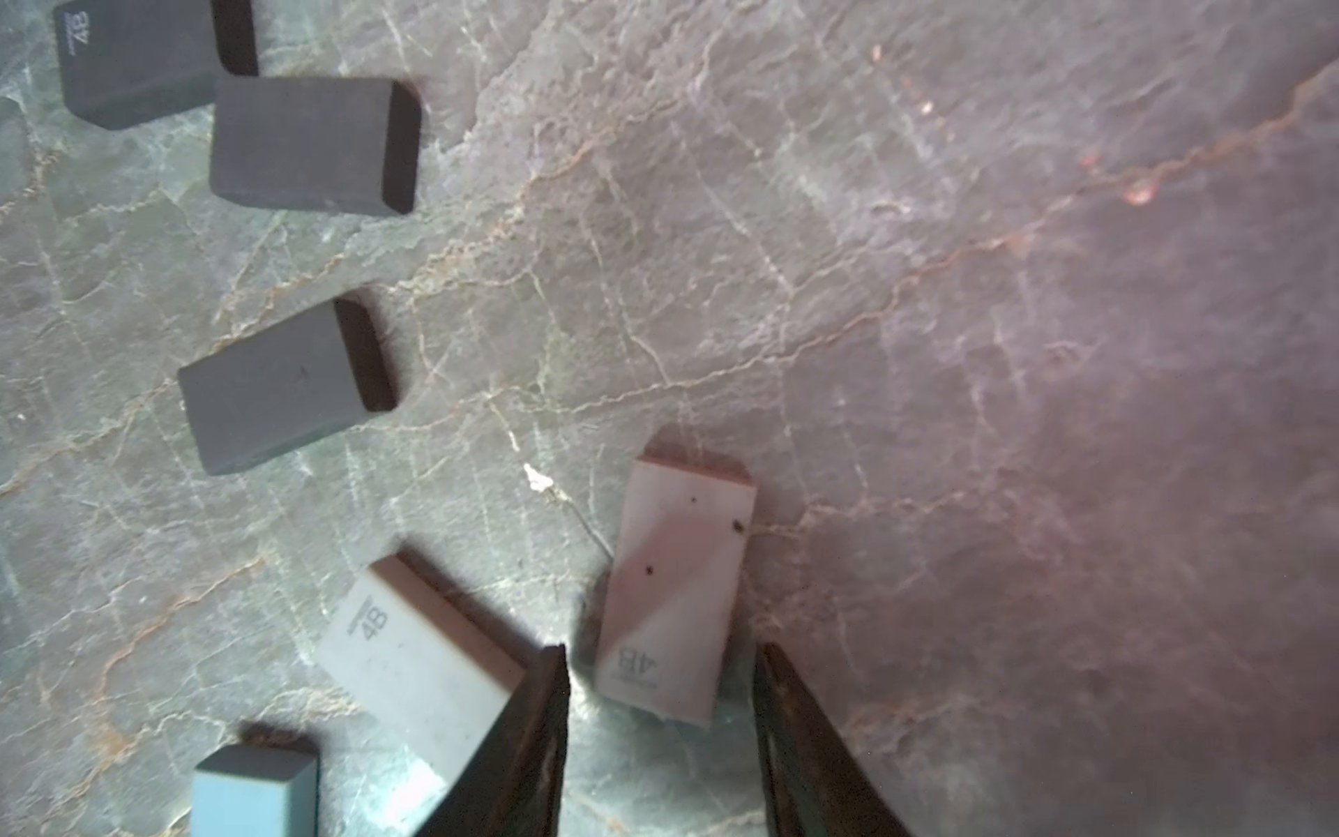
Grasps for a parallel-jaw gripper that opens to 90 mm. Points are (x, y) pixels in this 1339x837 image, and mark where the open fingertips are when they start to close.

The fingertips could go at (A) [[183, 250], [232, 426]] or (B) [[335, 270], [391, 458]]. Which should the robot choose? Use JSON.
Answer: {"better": "B", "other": "finger_hits_object"}

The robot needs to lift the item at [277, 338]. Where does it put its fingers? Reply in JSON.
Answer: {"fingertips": [[269, 290], [328, 494]]}

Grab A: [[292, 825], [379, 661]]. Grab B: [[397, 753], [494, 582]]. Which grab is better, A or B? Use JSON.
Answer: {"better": "B", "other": "finger_hits_object"}

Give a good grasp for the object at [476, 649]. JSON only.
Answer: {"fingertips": [[373, 738], [481, 565]]}

